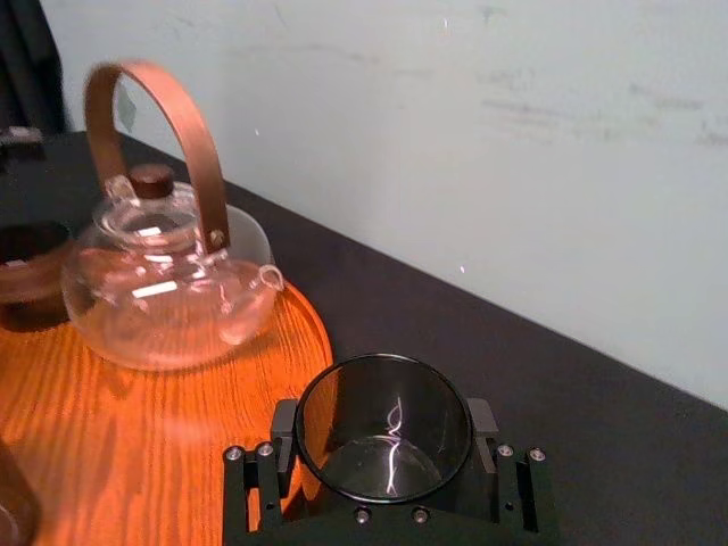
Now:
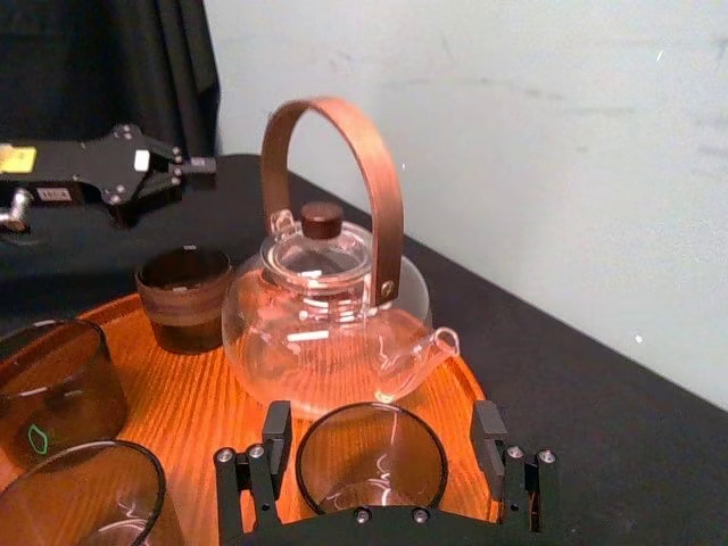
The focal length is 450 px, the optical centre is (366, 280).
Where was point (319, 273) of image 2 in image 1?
[157, 231]
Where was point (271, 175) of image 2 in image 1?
[100, 141]
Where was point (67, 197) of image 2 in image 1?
out of view
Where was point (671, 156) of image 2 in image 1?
[465, 109]
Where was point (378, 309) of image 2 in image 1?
[213, 258]
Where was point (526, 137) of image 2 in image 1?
[355, 97]
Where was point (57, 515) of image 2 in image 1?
out of view
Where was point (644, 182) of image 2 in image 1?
[449, 133]
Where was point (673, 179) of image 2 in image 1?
[469, 128]
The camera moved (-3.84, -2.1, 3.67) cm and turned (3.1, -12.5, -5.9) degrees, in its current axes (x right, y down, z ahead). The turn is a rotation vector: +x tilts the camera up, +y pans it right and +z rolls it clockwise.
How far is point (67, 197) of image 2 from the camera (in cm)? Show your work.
In image 1: out of view, so can't triangulate
Depth by eye ≈ 31.6 cm
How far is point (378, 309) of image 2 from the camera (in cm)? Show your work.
In image 1: (213, 258)
Lens distortion: small
Corrected for the turn = (213, 258) rotated by (-3.1, 12.5, 5.9) degrees = (318, 273)
Shift in x = 318 - 378 = -60 px
Pixels from centre = 318 - 366 = -48 px
Depth = (focal length · move right - pixels from centre · move ahead) / shift = (450 · (-3.84) - (-48) · 3.67) / (-60) = (-1728 - (-176.16)) / (-60) = -1551.84 / (-60) = 25.9 cm
